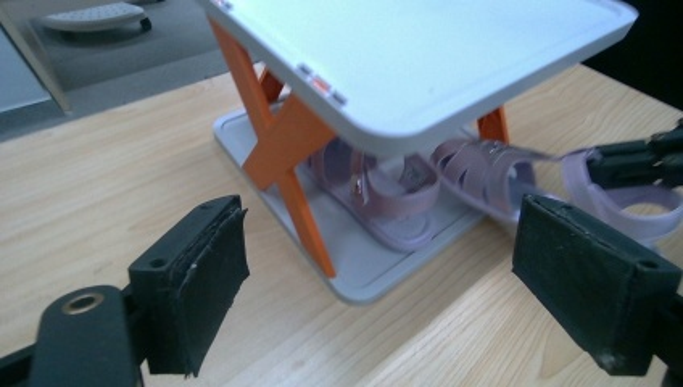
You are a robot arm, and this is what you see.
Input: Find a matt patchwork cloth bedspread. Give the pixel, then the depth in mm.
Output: I don't see any matt patchwork cloth bedspread in this image.
